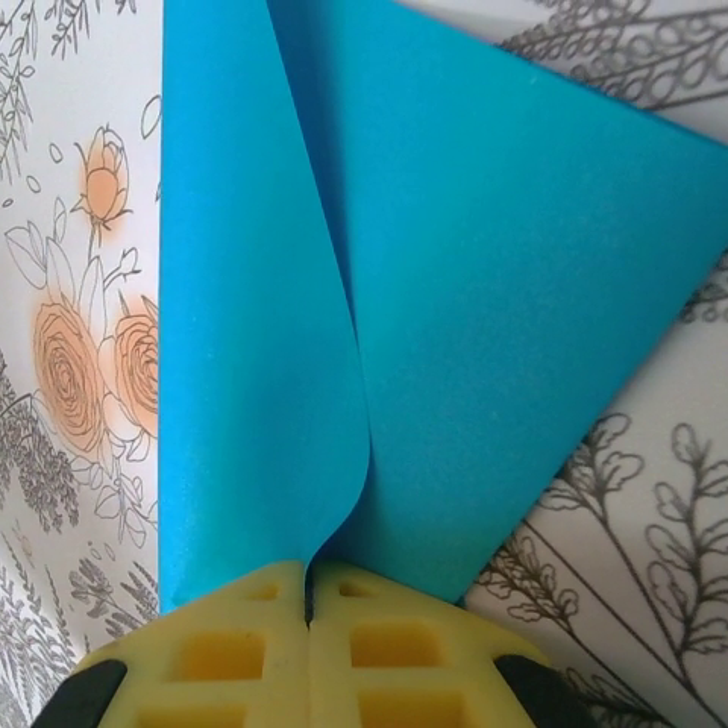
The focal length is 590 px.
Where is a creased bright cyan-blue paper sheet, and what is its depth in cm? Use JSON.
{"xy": [429, 243], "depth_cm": 6.5}
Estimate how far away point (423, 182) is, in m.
0.064
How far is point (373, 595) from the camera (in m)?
0.077
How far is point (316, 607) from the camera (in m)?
0.074
